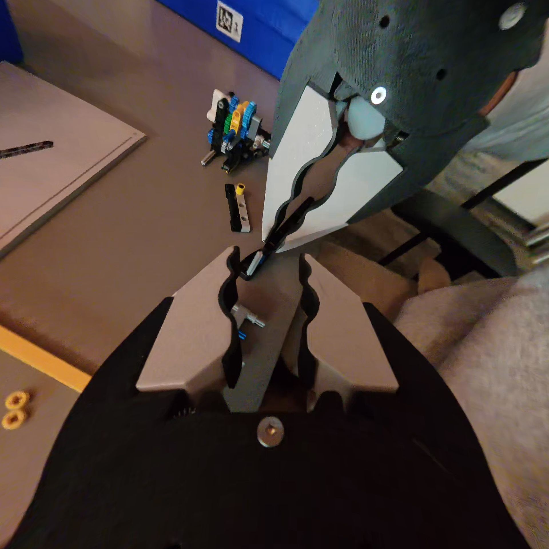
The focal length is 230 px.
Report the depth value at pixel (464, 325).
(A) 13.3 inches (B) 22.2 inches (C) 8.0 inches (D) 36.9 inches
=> C
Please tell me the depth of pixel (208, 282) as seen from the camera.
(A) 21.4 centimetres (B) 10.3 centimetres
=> B
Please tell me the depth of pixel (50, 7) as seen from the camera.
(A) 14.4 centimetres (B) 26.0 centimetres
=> B
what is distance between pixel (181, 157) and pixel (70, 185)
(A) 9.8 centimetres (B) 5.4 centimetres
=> A
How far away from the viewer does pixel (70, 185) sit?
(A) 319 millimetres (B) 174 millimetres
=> B
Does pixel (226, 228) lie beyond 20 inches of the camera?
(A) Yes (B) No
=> B
